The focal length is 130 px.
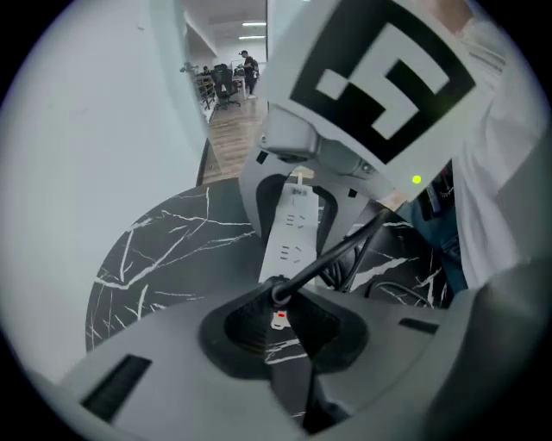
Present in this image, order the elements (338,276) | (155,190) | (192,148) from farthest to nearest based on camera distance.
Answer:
(192,148)
(155,190)
(338,276)

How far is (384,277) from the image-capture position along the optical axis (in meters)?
0.14

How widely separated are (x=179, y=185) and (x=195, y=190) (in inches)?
32.36

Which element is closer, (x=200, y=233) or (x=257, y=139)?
(x=257, y=139)

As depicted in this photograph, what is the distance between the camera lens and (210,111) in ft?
7.09

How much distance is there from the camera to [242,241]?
0.568 feet

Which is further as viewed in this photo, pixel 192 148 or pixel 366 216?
pixel 192 148

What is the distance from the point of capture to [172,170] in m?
0.71

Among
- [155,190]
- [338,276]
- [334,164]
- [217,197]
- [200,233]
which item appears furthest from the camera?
[155,190]

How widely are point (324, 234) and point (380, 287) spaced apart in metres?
0.12

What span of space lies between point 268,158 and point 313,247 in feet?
0.35

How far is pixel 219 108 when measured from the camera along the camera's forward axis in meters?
2.55

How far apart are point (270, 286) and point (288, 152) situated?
0.09 metres

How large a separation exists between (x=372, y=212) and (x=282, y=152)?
214 mm

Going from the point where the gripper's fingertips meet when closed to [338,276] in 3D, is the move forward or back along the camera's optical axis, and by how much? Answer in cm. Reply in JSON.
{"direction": "forward", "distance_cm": 3.0}

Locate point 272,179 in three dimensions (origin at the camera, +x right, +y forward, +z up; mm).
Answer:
(-3, 122, 40)

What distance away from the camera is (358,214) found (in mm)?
111

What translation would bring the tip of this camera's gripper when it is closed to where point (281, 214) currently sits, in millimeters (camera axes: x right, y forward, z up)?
(0, 49, 61)

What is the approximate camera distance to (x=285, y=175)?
4.43 inches

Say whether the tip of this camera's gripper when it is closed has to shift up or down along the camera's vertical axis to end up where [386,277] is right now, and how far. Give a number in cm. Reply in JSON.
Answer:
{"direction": "down", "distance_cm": 2.7}

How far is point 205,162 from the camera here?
4.583ft

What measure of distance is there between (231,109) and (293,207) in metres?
3.61

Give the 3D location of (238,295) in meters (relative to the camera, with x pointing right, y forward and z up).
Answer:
(-0.020, 0.063, -0.040)

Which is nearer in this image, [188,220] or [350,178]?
[350,178]

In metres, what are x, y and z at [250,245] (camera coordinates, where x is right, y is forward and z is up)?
(-0.033, 0.170, -0.033)

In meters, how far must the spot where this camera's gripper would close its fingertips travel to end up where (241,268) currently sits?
0.07

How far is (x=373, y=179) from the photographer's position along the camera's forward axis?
9.0 cm
